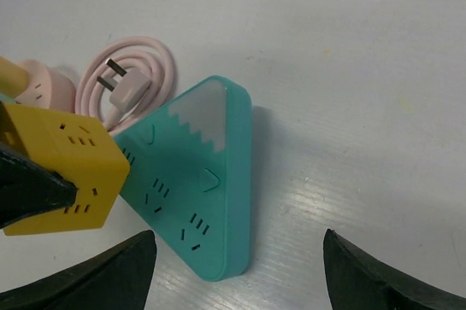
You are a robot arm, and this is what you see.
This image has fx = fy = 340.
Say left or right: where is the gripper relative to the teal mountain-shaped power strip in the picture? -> right
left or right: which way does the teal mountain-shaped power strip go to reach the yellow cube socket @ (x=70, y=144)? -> left
